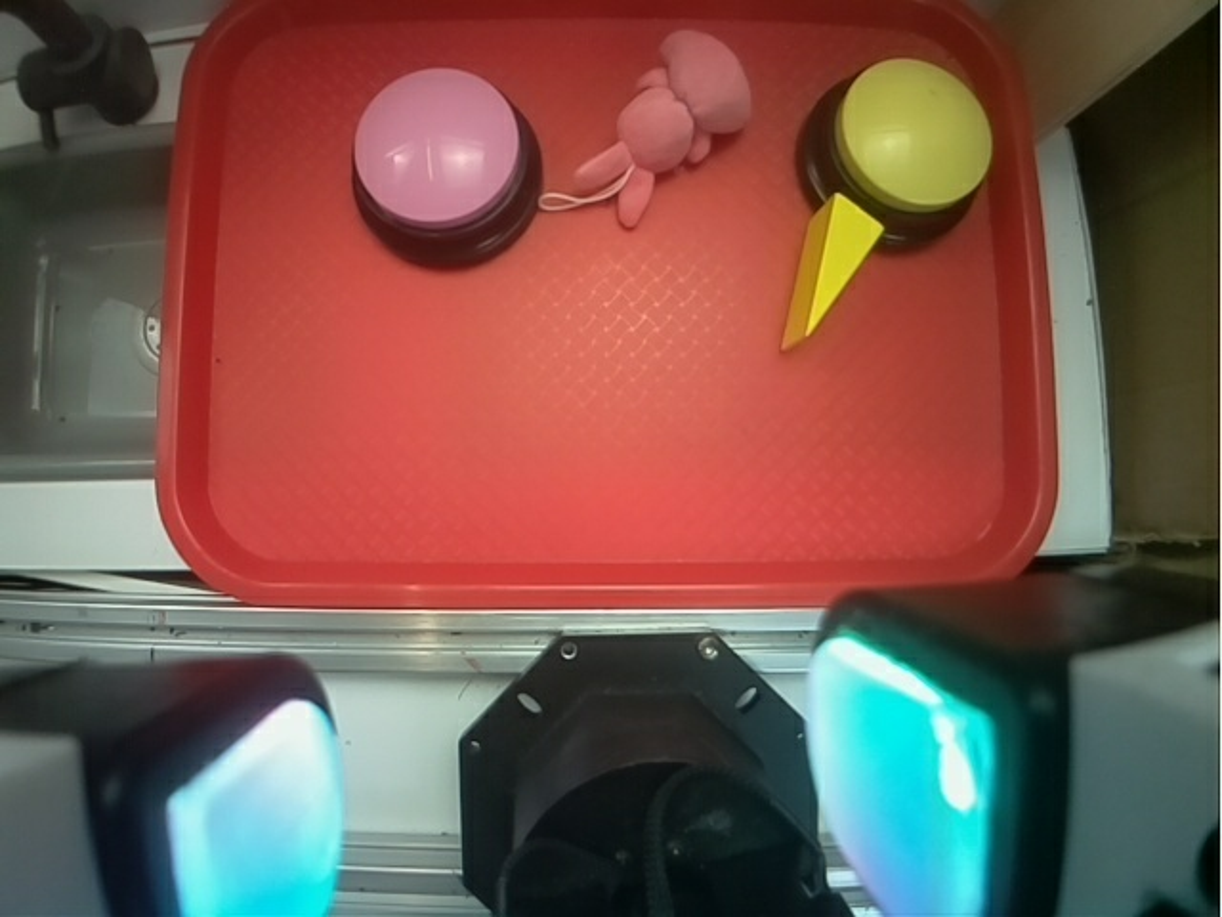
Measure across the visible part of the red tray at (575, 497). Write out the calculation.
Actual size ≈ 41.4 cm
Opposite edges: (165, 303), (1047, 303)
Size in pixels = 1047 − 165 = 882 px
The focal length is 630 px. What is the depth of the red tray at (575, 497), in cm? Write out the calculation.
Distance from the camera = focal length × actual size ÷ size in pixels = 630 × 41.4 ÷ 882 = 29.6 cm
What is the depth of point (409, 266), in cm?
29.3
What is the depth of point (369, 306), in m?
0.29
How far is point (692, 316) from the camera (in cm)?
29.5
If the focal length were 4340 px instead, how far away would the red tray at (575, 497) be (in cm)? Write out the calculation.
Distance from the camera = focal length × actual size ÷ size in pixels = 4340 × 41.4 ÷ 882 = 203.7 cm
